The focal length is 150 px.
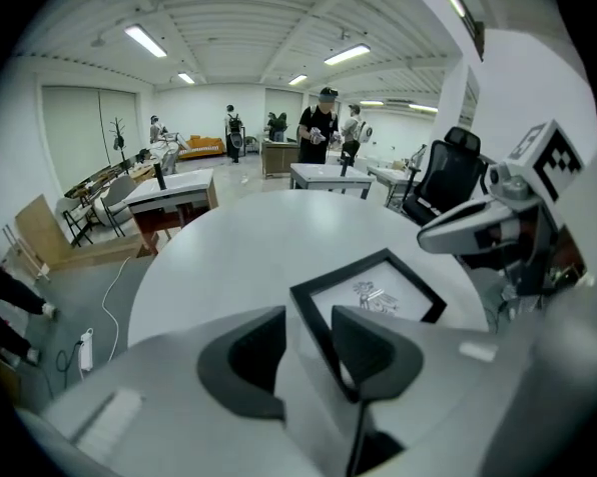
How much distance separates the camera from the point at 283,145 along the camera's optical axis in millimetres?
2764

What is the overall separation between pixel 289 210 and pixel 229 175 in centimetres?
352.7

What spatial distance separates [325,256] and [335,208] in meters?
0.142

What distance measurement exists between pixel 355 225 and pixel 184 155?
20.282 ft

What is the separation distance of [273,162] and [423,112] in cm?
508.0

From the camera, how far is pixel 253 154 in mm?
5112

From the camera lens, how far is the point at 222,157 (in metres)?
4.521

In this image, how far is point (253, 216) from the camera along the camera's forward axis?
27.2 centimetres

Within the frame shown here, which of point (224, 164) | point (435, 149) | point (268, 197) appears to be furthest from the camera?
point (224, 164)

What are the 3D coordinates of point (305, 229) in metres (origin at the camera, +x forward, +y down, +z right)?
(0.258, -0.016, 0.011)

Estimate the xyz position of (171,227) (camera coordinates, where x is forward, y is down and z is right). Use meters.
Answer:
(1.036, -0.078, -1.035)

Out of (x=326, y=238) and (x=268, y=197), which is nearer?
(x=326, y=238)

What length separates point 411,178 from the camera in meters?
1.010

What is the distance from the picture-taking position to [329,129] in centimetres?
150.1

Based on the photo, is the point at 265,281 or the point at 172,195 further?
the point at 172,195

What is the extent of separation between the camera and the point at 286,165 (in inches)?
120.11

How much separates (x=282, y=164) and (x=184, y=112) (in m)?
4.329

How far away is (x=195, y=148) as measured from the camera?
414.3 cm

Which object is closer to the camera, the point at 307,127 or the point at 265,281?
the point at 265,281

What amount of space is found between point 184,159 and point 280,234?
626.3cm

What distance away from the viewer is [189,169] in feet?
11.197

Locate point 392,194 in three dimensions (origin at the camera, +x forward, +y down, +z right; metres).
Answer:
(1.547, -0.514, 1.101)

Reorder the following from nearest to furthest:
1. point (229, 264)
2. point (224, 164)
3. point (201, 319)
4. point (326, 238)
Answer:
1. point (201, 319)
2. point (229, 264)
3. point (326, 238)
4. point (224, 164)
